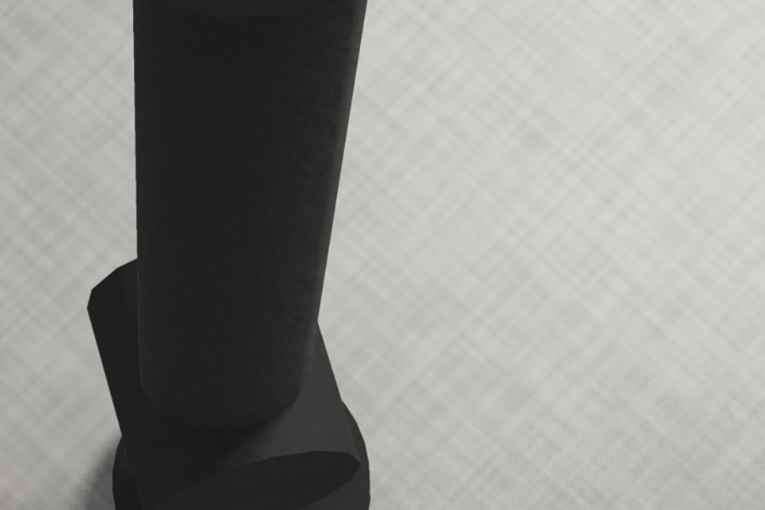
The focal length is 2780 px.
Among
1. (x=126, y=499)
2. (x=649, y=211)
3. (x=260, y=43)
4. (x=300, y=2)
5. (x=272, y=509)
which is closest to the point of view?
(x=300, y=2)

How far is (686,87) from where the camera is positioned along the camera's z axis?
4.502 feet

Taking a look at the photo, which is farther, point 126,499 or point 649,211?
point 649,211

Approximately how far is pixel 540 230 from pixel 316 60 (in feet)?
1.842

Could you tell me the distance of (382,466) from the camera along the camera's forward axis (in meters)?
1.305

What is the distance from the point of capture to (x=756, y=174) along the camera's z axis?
135.6cm

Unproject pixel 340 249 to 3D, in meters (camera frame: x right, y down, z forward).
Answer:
(-0.020, -0.003, 1.344)

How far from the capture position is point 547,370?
1.321 metres

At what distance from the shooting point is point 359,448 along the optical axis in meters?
1.273

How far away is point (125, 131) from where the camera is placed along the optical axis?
1.366 metres

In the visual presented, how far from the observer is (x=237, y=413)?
1.070 m

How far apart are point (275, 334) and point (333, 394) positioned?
0.425 ft

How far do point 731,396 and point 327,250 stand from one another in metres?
0.385

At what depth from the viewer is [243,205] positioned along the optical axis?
878 mm

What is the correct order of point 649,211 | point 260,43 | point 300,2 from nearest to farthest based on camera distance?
point 300,2 → point 260,43 → point 649,211

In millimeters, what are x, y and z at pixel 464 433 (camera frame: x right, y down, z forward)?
(39, 84, 1311)

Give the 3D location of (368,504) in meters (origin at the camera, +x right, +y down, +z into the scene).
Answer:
(-0.006, 0.115, 1.283)

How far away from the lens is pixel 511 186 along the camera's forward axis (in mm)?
1355

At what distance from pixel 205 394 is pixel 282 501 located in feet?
0.362

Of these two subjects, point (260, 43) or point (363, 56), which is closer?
point (260, 43)

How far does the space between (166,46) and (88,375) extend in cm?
54.7

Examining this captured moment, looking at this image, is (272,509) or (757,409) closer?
(272,509)

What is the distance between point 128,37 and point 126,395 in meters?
0.314
